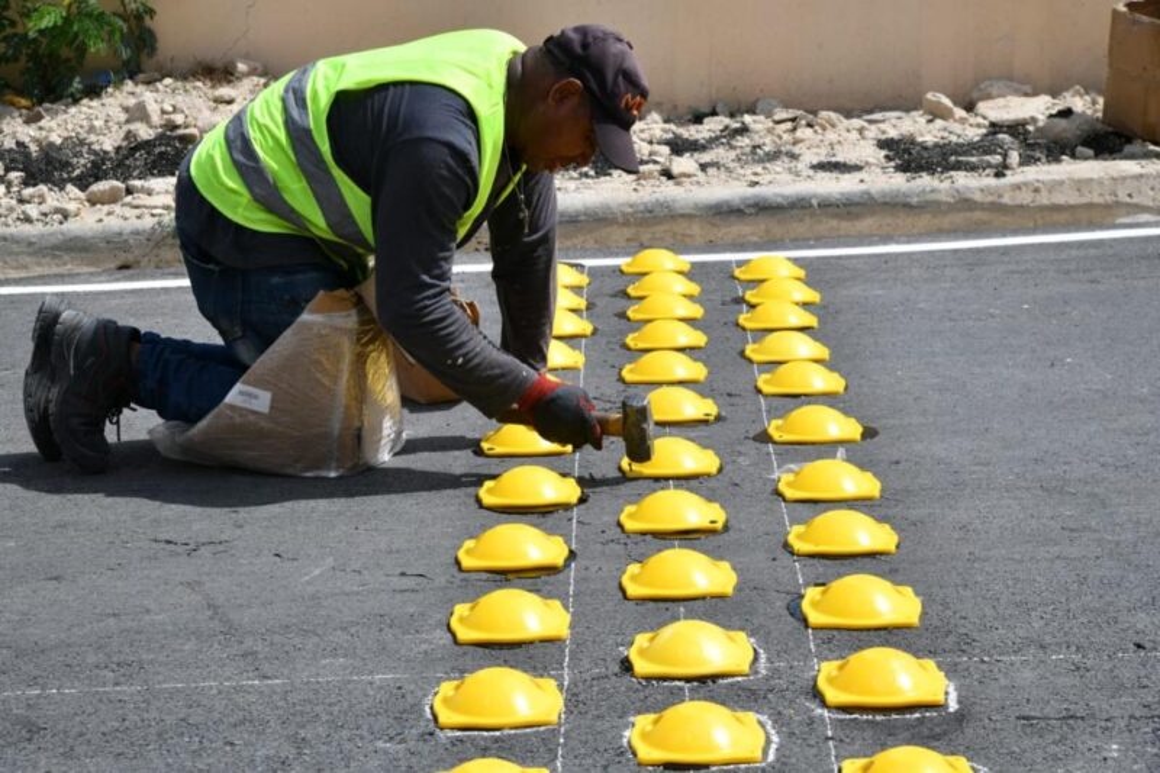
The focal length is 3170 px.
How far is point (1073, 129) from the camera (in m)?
14.160
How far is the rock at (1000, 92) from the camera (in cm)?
1533.0
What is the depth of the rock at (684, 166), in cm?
1359.5
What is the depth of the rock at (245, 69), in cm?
1537.0
